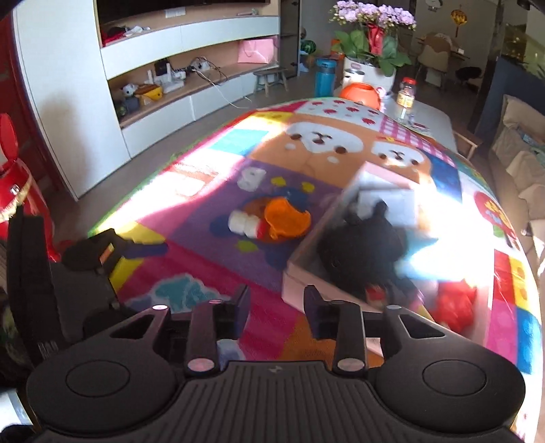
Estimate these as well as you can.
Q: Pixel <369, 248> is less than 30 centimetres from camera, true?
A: Yes.
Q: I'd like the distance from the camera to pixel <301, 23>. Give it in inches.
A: Its depth is about 89.1 inches.
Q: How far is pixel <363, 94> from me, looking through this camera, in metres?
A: Estimated at 0.731 metres.
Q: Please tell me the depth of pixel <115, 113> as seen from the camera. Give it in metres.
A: Maybe 1.141 metres.
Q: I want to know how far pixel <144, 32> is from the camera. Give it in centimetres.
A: 100.3 centimetres from the camera.
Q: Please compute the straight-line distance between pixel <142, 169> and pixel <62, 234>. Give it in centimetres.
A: Somewhere around 61.9 centimetres.
